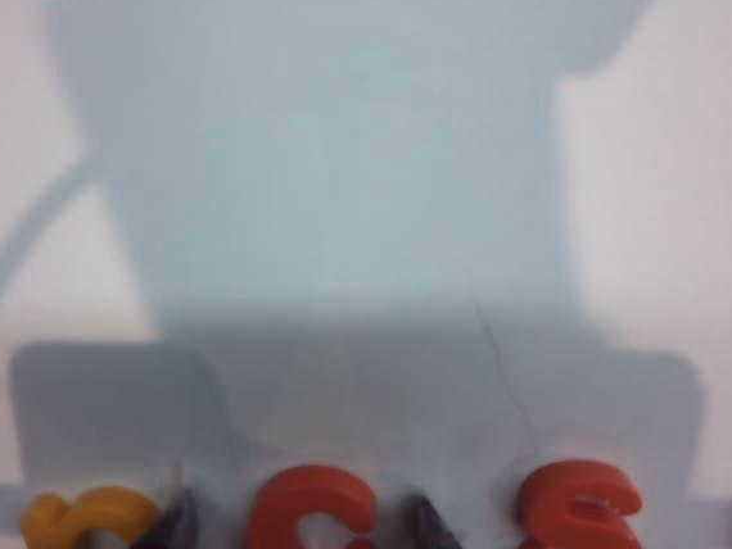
In camera coordinates, the spot at pixel 244,39 has a depth of 8.4 centimetres.
The distance of the spot at pixel 198,327 from the spot at pixel 16,0 is about 5.4 centimetres.
Looking through the camera, the spot at pixel 321,57 is about 8.5 centimetres away.
Taking depth into account, the spot at pixel 584,207 and the spot at pixel 244,39 are 5.6 centimetres apart.
